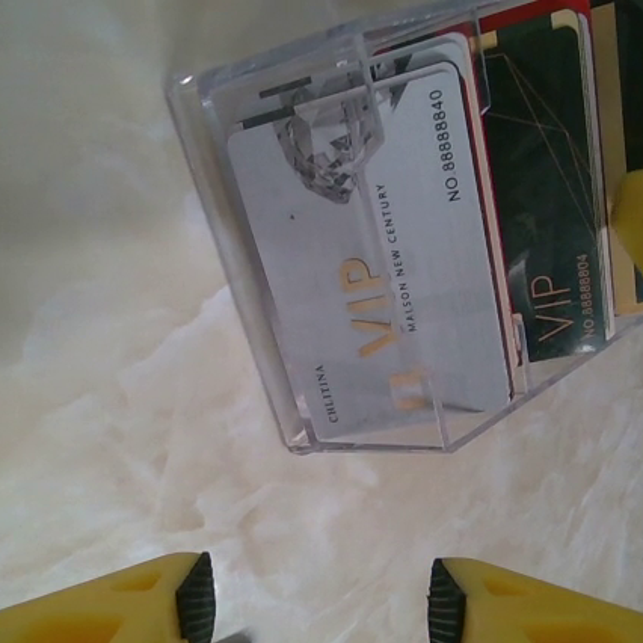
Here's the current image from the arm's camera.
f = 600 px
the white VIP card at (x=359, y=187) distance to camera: 14.1 centimetres.
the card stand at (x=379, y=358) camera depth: 15.9 centimetres.
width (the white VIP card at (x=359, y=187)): 5.6 centimetres.
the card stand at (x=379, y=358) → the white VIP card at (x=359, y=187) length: 4.5 centimetres.
